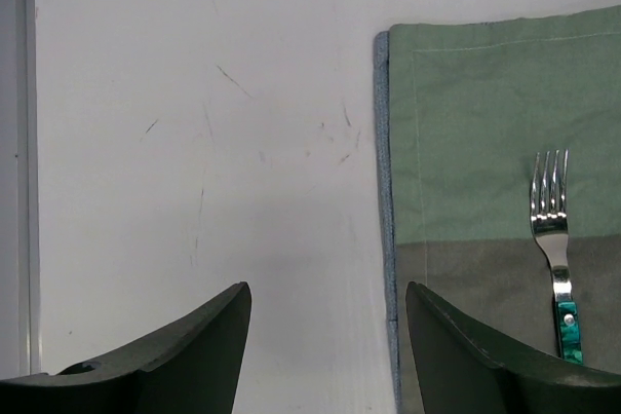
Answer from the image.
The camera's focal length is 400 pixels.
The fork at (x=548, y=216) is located 20.0 centimeters from the end effector's fingertips.
